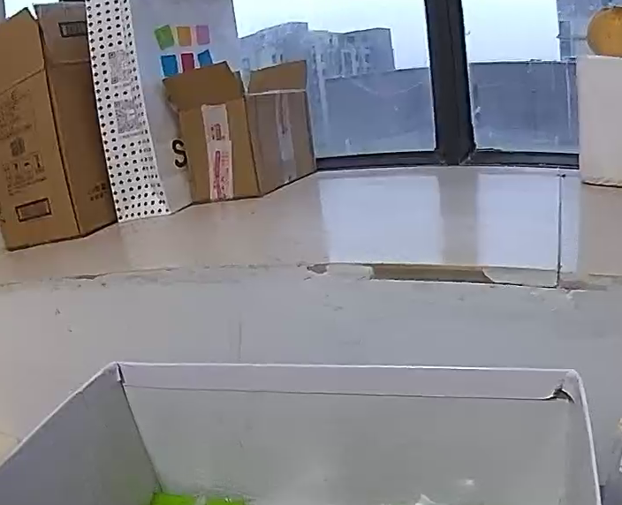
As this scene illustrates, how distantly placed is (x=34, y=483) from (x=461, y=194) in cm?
55.0

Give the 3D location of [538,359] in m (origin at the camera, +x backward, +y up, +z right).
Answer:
(-0.372, -0.075, 0.168)

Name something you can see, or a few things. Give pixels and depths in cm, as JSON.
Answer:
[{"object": "white box", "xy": [342, 380], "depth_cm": 28.4}]

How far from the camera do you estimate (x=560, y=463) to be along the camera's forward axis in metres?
0.248

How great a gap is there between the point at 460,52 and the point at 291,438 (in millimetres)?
760

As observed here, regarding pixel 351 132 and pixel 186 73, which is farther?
pixel 351 132

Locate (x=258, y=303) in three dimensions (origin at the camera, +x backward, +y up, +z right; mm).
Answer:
(-465, -43, -45)

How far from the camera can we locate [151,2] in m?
0.769

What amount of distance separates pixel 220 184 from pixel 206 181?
2.7 cm

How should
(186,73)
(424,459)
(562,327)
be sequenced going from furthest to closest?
(186,73) → (562,327) → (424,459)

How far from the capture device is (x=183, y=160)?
2.773 feet

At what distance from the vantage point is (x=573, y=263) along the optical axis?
1.224ft

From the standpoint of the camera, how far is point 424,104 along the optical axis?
0.929 meters

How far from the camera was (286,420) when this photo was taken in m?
0.304

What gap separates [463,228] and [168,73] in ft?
1.857

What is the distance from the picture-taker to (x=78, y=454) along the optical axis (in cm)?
29.5

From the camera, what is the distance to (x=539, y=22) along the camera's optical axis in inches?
31.73

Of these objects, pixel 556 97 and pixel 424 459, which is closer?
pixel 424 459
